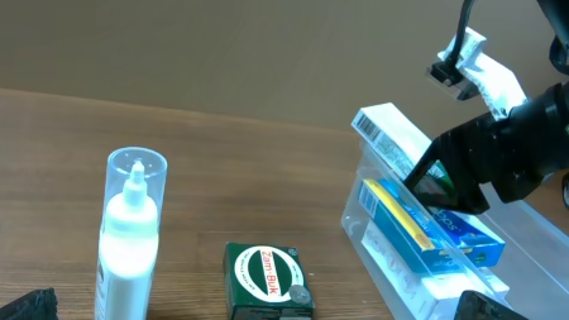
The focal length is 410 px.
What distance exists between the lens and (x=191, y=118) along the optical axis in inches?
23.21

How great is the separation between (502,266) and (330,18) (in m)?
0.38

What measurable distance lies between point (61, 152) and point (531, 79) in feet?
2.48

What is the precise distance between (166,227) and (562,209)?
0.60 metres

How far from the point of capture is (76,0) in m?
0.49

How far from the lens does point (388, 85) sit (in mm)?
674

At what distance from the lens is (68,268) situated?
0.30 meters

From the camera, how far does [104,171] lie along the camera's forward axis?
16.60 inches

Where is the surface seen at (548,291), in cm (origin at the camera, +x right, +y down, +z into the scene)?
(21.9, 11.0, 35.2)

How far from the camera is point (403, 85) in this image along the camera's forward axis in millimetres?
682

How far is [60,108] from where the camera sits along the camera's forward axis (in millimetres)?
513

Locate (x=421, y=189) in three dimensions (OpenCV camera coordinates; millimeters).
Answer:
(115, 25, 353)

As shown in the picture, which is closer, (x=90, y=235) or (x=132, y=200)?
(x=132, y=200)

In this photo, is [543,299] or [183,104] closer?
[543,299]

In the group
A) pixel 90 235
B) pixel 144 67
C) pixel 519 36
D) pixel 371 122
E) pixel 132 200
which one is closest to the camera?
pixel 132 200

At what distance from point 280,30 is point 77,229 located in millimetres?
379

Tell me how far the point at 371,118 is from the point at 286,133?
0.797 feet

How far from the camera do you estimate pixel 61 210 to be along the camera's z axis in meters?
0.35

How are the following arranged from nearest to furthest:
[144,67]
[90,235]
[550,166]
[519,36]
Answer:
[550,166] < [90,235] < [144,67] < [519,36]

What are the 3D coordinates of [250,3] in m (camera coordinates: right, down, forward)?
(-0.046, -0.209, 0.547)

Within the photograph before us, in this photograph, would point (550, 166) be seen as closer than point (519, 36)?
Yes

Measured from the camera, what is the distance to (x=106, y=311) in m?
0.21

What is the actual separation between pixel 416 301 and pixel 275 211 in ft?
0.56
